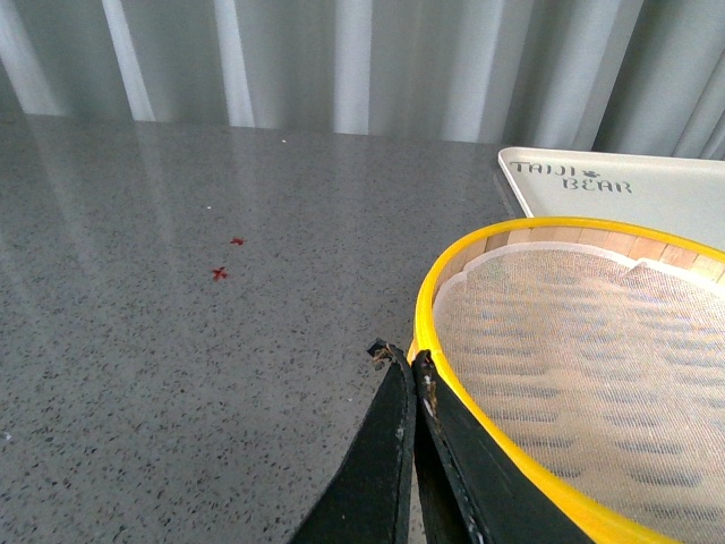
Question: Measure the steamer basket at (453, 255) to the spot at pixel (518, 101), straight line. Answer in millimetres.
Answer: 438

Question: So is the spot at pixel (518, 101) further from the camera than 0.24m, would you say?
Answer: Yes.

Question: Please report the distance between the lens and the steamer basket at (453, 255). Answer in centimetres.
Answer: 25.8

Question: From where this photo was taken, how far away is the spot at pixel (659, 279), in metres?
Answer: 0.292

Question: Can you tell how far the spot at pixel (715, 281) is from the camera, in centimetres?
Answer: 27.3

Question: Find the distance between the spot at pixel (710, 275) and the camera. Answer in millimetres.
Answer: 274

